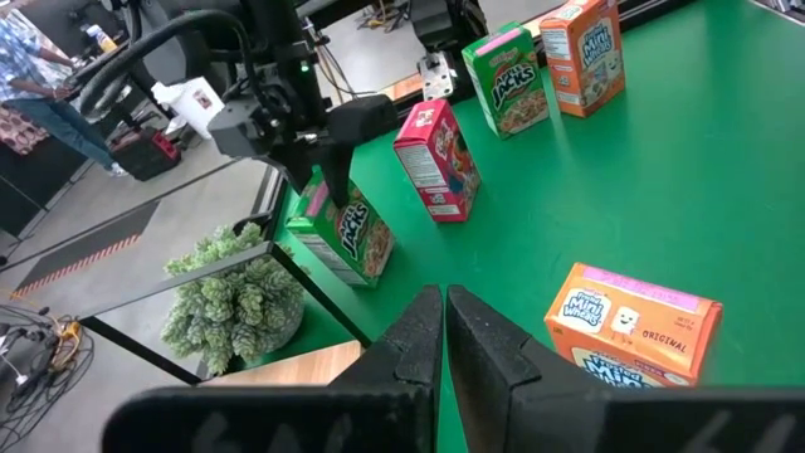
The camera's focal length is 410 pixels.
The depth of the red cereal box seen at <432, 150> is 41 cm.
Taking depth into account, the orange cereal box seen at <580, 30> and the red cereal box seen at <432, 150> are 21 cm apart.
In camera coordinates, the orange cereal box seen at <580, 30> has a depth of 43 cm.
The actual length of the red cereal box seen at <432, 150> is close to 13 cm.
